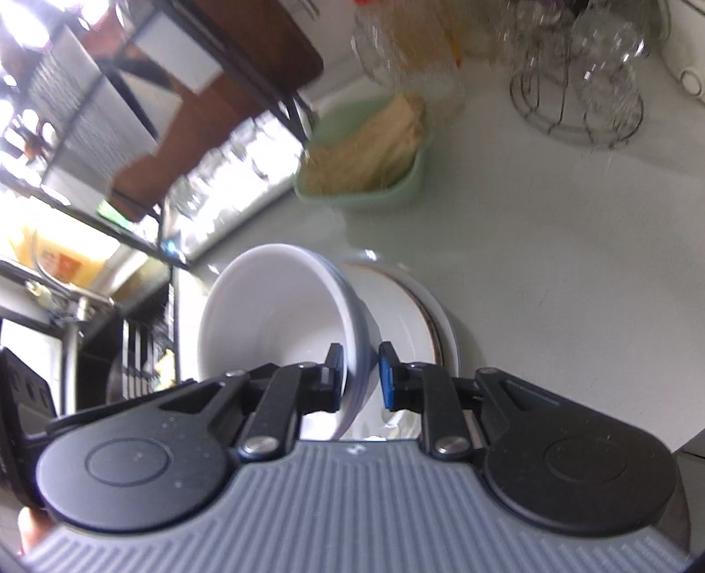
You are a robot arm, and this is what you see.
### Depth of point x=333, y=204 from the viewer? Reply in plain English.
I'd estimate 32.1cm.

### Tell me the distance between the camera and point x=332, y=111. Reply in plain English.
Close to 35.5cm.

### Which is the far one, point x=372, y=58 or point x=198, y=57? Reply in plain English.
Point x=372, y=58.

### depth of point x=346, y=16
Reply in plain English.
Estimated at 34.0cm.

### Farther one, point x=149, y=241 or point x=449, y=293? Reply in plain English.
Point x=149, y=241 is more distant.

